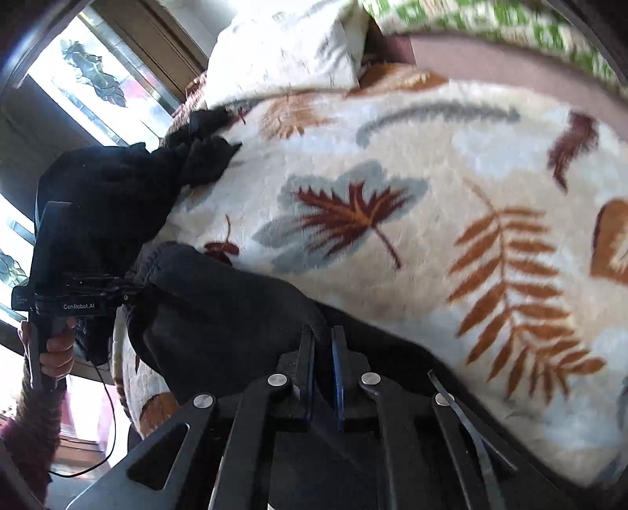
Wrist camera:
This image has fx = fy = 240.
Taking depth into account, the surface at (x=434, y=313) and the surface at (x=119, y=272) are 44.3 centimeters apart.
The depth of the surface at (x=119, y=272) is 30.4 centimeters.
Relative to the camera, the surface at (x=339, y=267) sits at a depth of 18.7 centimeters.
In this image, the depth of the surface at (x=225, y=334) is roughly 17.2 centimeters.
Going straight from the surface at (x=225, y=334) to the surface at (x=205, y=228) covers 15.5 centimeters.
